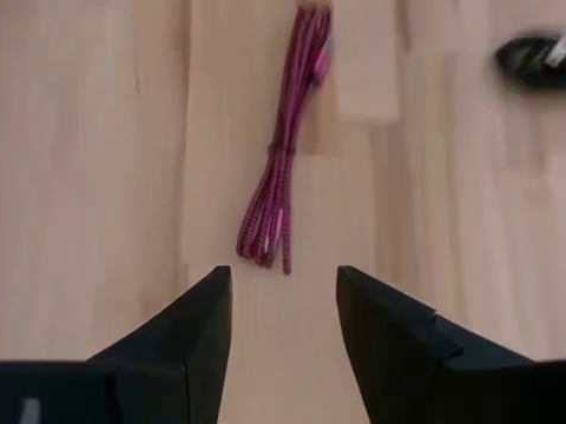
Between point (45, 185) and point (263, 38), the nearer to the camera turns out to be point (45, 185).
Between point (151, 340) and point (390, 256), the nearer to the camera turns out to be point (151, 340).
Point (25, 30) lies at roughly 223 mm from the camera.
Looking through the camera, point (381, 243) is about 230 mm away.
